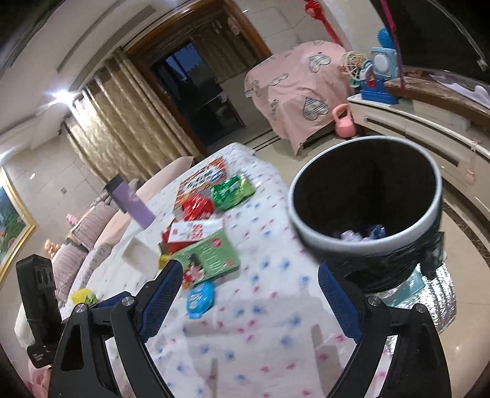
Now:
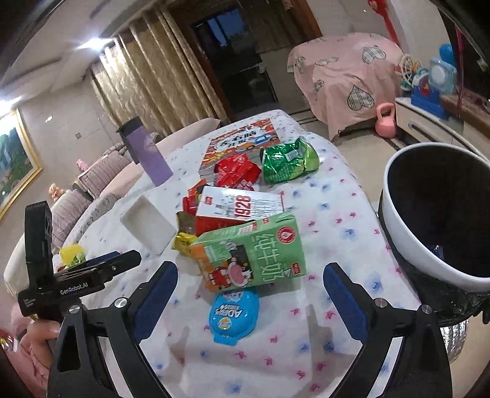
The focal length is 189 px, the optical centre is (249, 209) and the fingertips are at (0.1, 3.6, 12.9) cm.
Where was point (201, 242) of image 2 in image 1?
[172, 258]
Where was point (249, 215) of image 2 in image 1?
[201, 236]
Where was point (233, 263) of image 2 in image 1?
[192, 266]
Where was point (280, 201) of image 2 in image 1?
[222, 223]
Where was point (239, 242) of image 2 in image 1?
[192, 252]
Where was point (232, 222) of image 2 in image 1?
[190, 242]
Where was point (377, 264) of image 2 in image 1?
[286, 250]
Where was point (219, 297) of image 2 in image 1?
[190, 291]
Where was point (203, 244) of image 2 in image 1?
[173, 258]
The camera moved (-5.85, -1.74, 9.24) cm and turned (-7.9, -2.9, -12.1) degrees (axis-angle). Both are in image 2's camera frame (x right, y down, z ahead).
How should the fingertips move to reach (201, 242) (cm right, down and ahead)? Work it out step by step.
Match in image 1: (172, 258)
Lens distortion: too large to triangulate
Depth by eye ≈ 14.3 cm
Right of the camera = (x - centre x) * depth / focal length = (201 - 249) * 14.3 / 189 = -3.6 cm
Down from the camera = (y - centre y) * depth / focal length = (242 - 209) * 14.3 / 189 = 2.5 cm
Offset = (right, down, depth) - fingertips = (-3.6, 2.5, 14.3) - (0.1, 3.6, 12.9) = (-3.7, -1.1, 1.4) cm
If I closed now, would that point be between the fingertips? no
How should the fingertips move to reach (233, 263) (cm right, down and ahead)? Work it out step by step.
Match in image 1: (192, 266)
Lens distortion: too large to triangulate
Depth by eye ≈ 14.5 cm
Right of the camera = (x - centre x) * depth / focal length = (233 - 249) * 14.5 / 189 = -1.2 cm
Down from the camera = (y - centre y) * depth / focal length = (263 - 209) * 14.5 / 189 = 4.1 cm
Offset = (right, down, depth) - fingertips = (-1.2, 4.1, 14.5) - (0.1, 3.6, 12.9) = (-1.3, 0.5, 1.6) cm
If I closed now, would that point be between the fingertips? maybe
